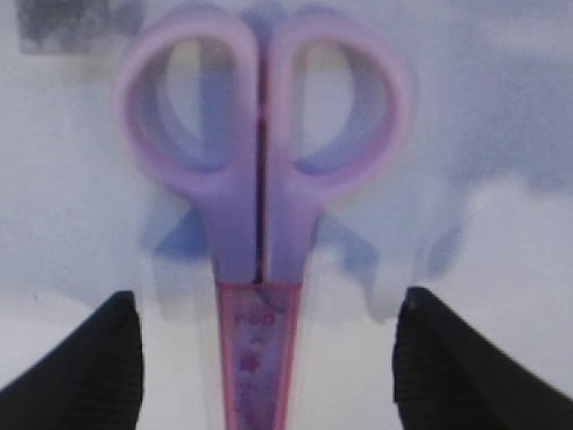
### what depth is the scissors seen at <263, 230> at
12 cm

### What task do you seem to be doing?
I seem to be reaching to pick up a pair of scissors.

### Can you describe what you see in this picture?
A pair of light purple scissors with a pinkish cover over the blades lies on a pale surface, with two dark gripper fingers reaching in from the lower corners.

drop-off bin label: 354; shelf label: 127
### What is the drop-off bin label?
The drop-off bin label is 354.

